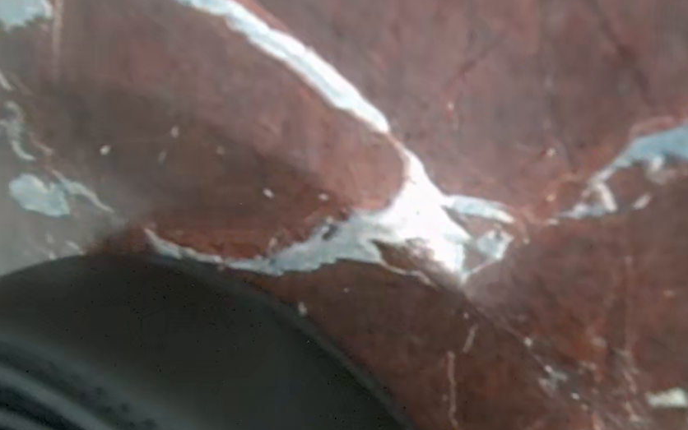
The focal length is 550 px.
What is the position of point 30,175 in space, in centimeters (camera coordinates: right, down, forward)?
(-5.5, -0.6, 11.3)

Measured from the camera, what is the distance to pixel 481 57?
0.07m

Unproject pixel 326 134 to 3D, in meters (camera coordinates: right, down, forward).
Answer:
(-0.002, -0.011, 0.084)

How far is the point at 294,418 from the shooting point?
80mm

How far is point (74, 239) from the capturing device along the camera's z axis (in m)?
0.11

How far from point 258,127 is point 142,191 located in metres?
0.03

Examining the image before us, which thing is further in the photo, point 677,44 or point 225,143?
point 225,143

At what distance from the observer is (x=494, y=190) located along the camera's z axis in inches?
2.95

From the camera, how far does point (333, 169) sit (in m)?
0.09

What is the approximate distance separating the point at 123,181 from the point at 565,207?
7.4 centimetres

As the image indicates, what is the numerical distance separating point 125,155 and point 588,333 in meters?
0.08

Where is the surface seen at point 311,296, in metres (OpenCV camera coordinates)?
(-0.005, 0.013, 0.093)

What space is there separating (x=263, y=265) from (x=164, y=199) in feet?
0.07

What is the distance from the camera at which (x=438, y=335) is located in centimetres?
8.5

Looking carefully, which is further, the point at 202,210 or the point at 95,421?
the point at 202,210

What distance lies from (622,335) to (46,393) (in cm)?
7.8

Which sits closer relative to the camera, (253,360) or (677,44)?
(677,44)

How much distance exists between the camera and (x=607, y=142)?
6.7 cm

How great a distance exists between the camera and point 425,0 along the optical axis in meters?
0.07

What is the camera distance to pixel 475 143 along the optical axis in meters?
0.07
